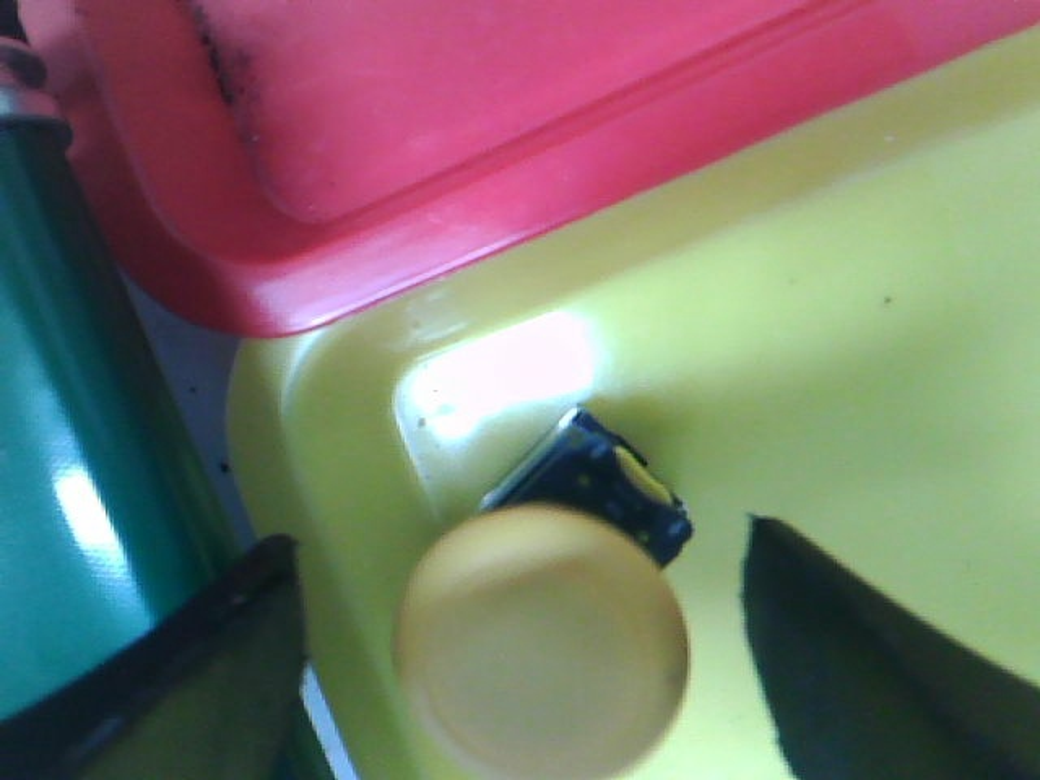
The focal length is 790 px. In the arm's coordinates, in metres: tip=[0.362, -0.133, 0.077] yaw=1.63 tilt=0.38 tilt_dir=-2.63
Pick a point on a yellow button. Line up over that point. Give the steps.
Yellow button: pixel (546, 634)
Spot straight below the gripper: (529, 588)
Error right in the picture ≈ 0.005 m
Error up in the picture ≈ -0.001 m
Picture right, in the arm's axes = (cos(yaw), sin(yaw)) = (cos(1.63), sin(1.63)) = (-0.059, 0.998)
Picture up, in the arm's axes = (-sin(yaw), cos(yaw)) = (-0.998, -0.059)
Move = error right × picture right + error up × picture up = 0.005 × (-0.059, 0.998) + (-0.001) × (-0.998, -0.059) = (0.001, 0.005) m
Goal = tip + move = (0.362, -0.133) + (0.001, 0.005) = (0.363, -0.128) m
Length of the move = √(0.001² + 0.005²) = 0.005 m
Lined up before the move (within 0.02 m)? 0.005 < 0.02, so yes
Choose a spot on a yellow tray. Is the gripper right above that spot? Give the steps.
Yellow tray: pixel (844, 325)
Spot straight below the gripper: (529, 588)
Error right in the picture ≈ 0.057 m
Error up in the picture ≈ 0.039 m
Picture right, in the arm's axes = (cos(yaw), sin(yaw)) = (cos(1.63), sin(1.63)) = (-0.059, 0.998)
Picture up, in the arm's axes = (-sin(yaw), cos(yaw)) = (-0.998, -0.059)
Move = error right × picture right + error up × picture up = 0.057 × (-0.059, 0.998) + 0.039 × (-0.998, -0.059) = (-0.042, 0.055) m
Goal = tip + move = (0.362, -0.133) + (-0.042, 0.055) = (0.320, -0.078) m
Length of the move = √((-0.042)² + 0.055²) = 0.069 m
Lined up (within 0.02 m)? 0.069 ≥ 0.02, so no
